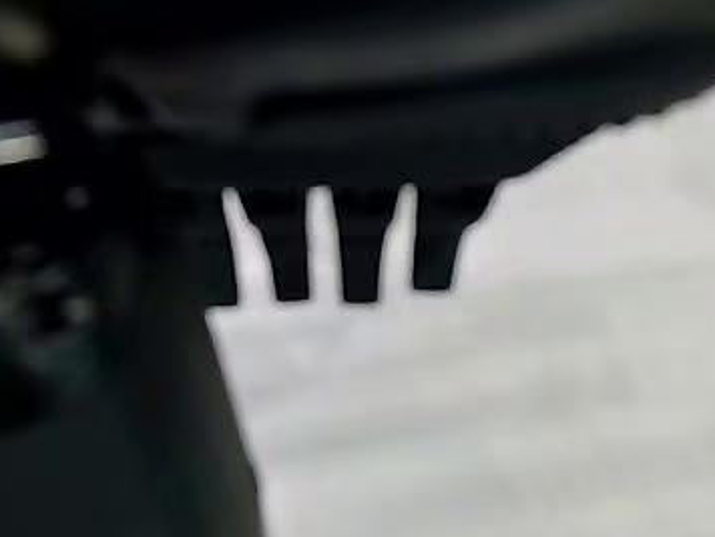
How far is pixel (x=169, y=149) located from pixel (x=418, y=93), in inches? Leave out the unit.

1.0

Report the point-to-point distance between pixel (x=332, y=85) and pixel (x=585, y=131). Use inches. Leave out the unit.

1.1

Is distance camera to pixel (x=169, y=188) smaller than 1.2 inches? Write 1 for yes and 0 for no.

0

How far away does pixel (x=418, y=93) sit from the point where this was shot, in inches? Leave out the unit.

2.2

Depth to pixel (x=485, y=163), please. Use inches. Leave out the unit.

2.7

Say the depth of pixel (x=195, y=326). Use inches. Leave out the unit.

2.6

